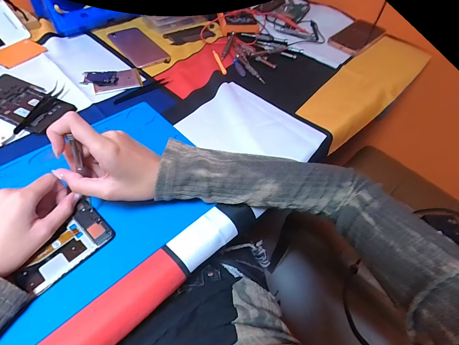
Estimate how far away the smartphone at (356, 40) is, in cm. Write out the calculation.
Opposite edges: (328, 43), (385, 30)
Actual span across the line of sight: about 14.1 cm
Span in pixels = sqrt((385 - 328)^2 + (43 - 30)^2) = 58 px
Focal length: about 270 px
Depth = focal length * actual span / span in pixels = 270 * 14.1 / 58 = 65.6 cm
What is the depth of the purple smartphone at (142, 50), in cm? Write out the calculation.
Opposite edges: (107, 35), (170, 60)
Actual span across the line of sight: about 14.0 cm
Span in pixels = sqrt((170 - 107)^2 + (60 - 35)^2) = 68 px
Depth = focal length * actual span / span in pixels = 270 * 14.0 / 68 = 55.6 cm
